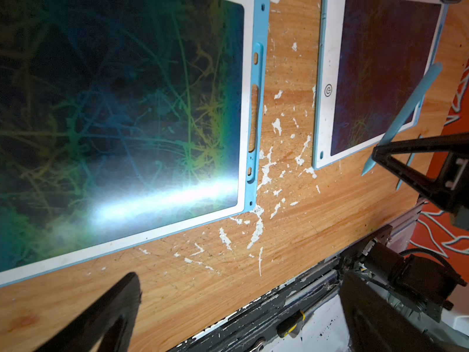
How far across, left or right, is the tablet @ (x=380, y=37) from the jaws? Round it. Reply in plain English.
The off-center distance of the tablet @ (x=380, y=37) from the gripper centerline is 0.18 m to the right.

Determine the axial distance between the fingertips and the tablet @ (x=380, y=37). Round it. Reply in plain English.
The along-axis distance from the fingertips to the tablet @ (x=380, y=37) works out to 0.23 m.

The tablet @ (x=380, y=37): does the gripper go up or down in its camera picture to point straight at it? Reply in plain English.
From the wrist cam's viewpoint, getting the tool on the tablet @ (x=380, y=37) means going up.

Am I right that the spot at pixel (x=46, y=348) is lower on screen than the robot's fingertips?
Yes.

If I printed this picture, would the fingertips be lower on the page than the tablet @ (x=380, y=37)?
Yes.

